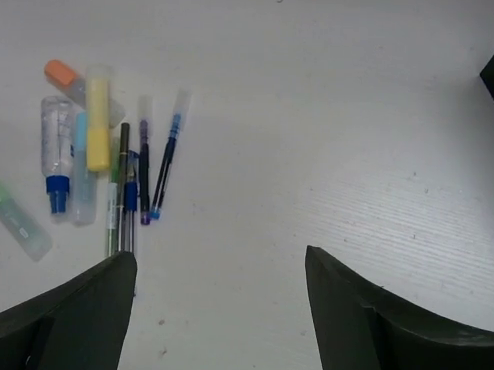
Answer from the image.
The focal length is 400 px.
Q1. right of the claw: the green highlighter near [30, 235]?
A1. no

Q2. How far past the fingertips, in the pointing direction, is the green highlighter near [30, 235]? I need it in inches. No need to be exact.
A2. 6

